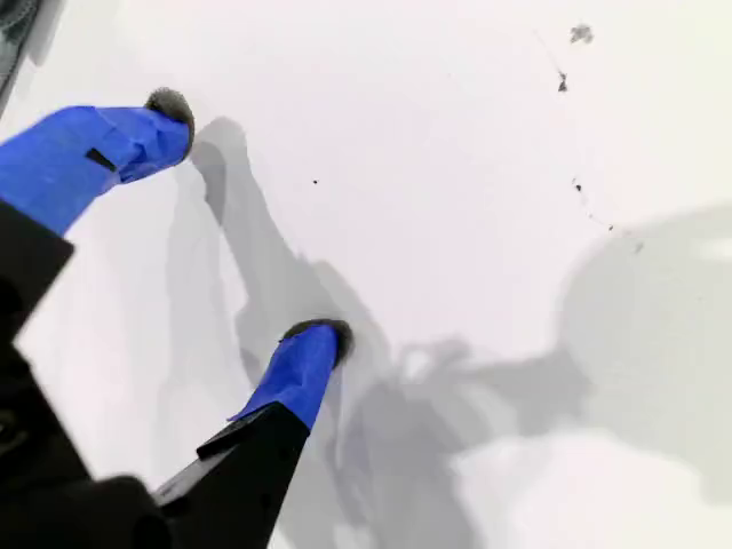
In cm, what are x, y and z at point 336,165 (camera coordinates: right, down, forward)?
(-0.8, -2.6, 12.2)

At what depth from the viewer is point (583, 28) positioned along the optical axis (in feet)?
0.30

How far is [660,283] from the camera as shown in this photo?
0.10 meters

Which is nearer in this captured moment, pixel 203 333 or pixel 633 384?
pixel 633 384

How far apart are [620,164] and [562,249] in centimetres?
1.9

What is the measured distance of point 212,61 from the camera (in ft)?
0.43

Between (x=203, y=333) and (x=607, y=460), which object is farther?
(x=203, y=333)

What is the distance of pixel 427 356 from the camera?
4.77 inches

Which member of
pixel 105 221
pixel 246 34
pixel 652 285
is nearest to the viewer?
pixel 652 285

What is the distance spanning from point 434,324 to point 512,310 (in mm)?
19

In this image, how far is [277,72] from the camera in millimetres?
124

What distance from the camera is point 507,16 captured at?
0.323 ft

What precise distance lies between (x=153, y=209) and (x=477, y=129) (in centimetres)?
10.0

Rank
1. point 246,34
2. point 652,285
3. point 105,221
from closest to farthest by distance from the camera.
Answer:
1. point 652,285
2. point 246,34
3. point 105,221

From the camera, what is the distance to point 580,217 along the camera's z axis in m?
0.10

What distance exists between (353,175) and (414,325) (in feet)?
0.12

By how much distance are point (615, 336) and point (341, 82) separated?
0.08 meters

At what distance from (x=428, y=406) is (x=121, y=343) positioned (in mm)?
112

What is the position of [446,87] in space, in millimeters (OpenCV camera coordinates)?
(16, -38, 106)

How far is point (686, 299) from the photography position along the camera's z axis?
3.67 inches

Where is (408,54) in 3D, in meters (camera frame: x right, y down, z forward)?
(0.008, -0.046, 0.109)

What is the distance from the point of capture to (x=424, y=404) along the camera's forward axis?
124mm
